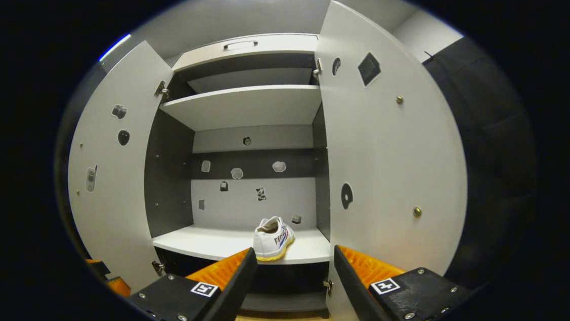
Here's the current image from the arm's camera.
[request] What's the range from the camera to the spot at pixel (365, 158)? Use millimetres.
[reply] around 172 mm
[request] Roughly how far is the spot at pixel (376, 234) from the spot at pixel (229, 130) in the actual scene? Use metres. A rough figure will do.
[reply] around 0.64 m
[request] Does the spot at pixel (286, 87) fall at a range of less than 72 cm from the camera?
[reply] yes
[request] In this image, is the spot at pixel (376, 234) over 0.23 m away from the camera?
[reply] no
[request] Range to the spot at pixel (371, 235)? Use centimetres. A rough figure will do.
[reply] around 14 cm
